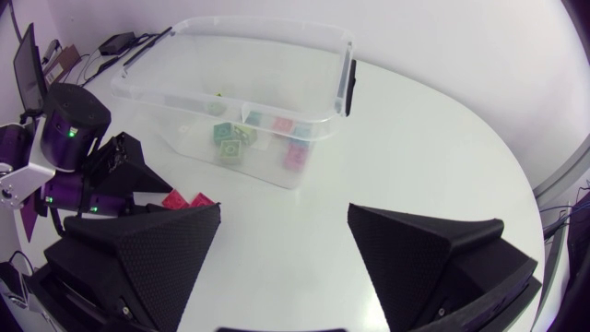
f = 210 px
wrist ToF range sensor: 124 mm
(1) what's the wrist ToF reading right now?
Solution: The wrist ToF sensor reads 124 mm.
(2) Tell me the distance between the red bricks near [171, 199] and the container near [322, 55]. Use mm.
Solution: ~304 mm
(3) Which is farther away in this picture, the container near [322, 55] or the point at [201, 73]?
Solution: The point at [201, 73]
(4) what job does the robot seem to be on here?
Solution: moving blocks to or from a bin
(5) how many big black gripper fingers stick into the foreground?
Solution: two
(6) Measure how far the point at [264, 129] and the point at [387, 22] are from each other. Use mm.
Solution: ~467 mm
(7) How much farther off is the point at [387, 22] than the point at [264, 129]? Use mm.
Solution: ~237 mm
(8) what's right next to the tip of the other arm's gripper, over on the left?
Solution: red blocks
